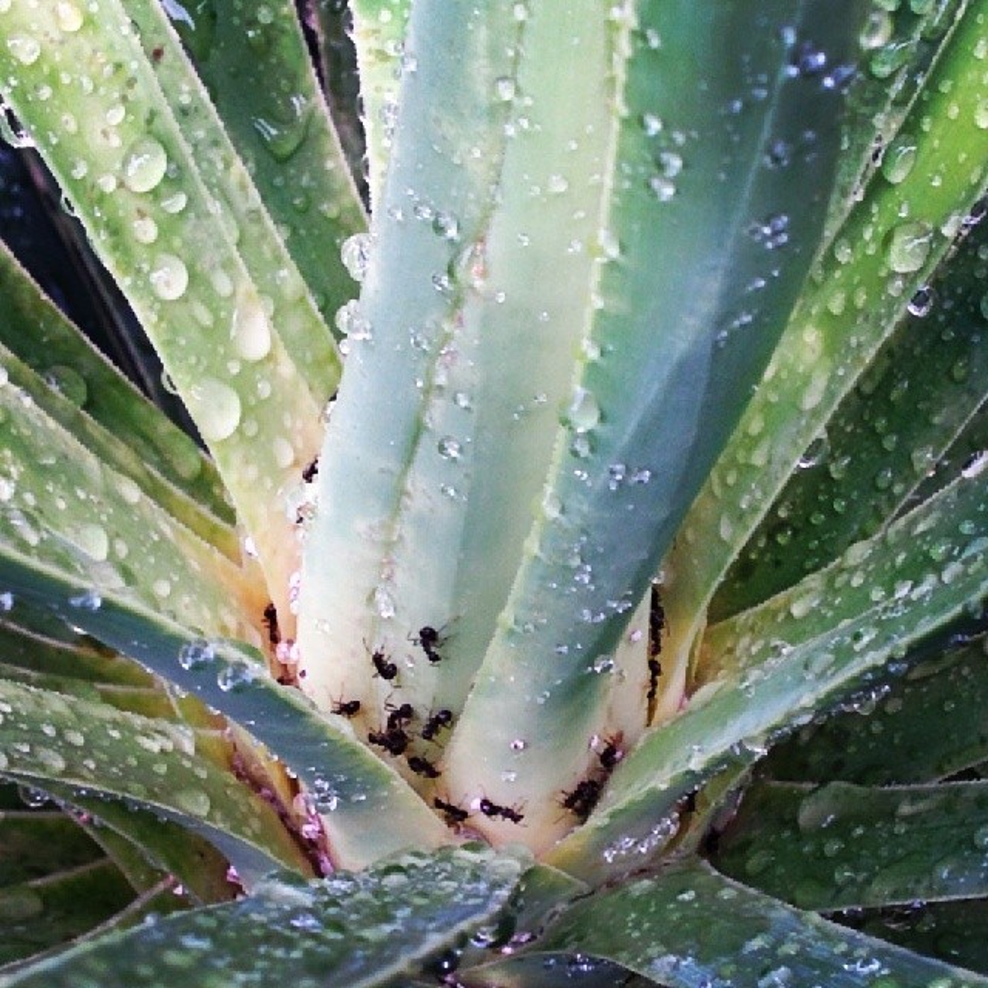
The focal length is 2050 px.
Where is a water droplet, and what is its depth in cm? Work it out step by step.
Position in the image: (250, 326)
Endpoints: (246, 286), (253, 358)
Size in the image = √((253 − 246)² + (358 − 286)²) = 72 px
True size ≈ 1.2 cm
Distance from the camera = focal length × true size / size in the image = 2050 × 1.2 / 72 = 34.2 cm
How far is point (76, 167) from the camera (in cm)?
32.6
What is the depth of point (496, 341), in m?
0.284
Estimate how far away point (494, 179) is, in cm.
27.1
